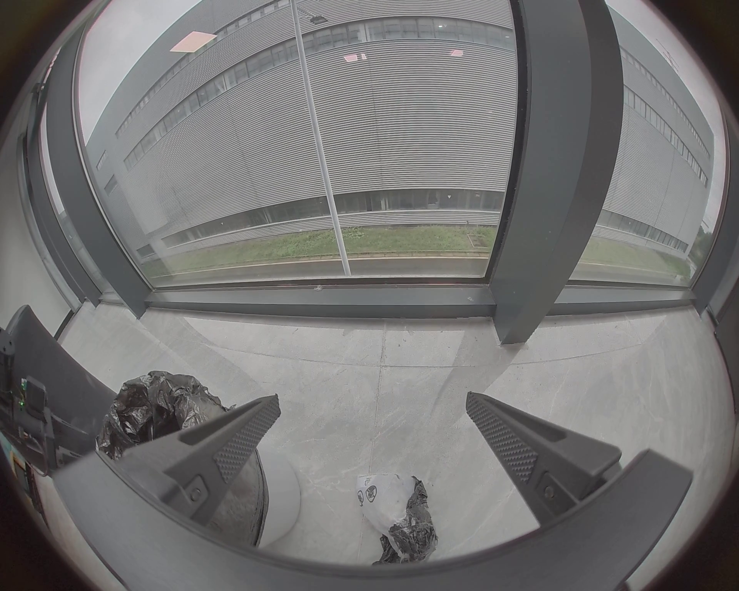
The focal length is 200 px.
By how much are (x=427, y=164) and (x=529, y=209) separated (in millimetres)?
193

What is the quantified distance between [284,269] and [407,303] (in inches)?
13.32

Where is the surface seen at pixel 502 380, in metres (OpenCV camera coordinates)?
(0.264, 0.164, 0.332)

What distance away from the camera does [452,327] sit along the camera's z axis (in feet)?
1.42

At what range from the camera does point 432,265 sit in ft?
1.48

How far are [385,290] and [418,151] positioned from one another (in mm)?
301

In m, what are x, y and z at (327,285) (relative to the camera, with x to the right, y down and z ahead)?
(-0.105, -0.030, 0.515)

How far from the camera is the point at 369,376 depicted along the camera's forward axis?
0.38 meters

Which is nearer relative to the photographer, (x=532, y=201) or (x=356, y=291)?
(x=532, y=201)

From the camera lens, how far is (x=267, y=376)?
0.40 meters

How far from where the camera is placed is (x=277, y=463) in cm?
27.4

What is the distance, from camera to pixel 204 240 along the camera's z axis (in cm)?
48.4

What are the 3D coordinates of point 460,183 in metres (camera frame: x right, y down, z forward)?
(0.171, -0.210, 0.321)

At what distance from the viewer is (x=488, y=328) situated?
41.5 cm

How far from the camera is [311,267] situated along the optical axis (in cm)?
50.9

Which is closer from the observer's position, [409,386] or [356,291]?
[409,386]

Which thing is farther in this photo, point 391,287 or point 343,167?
point 391,287

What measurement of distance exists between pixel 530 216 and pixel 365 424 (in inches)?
17.89

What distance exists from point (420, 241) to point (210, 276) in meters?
0.68

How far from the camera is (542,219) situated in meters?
0.23

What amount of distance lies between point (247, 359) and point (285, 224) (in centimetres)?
33.7
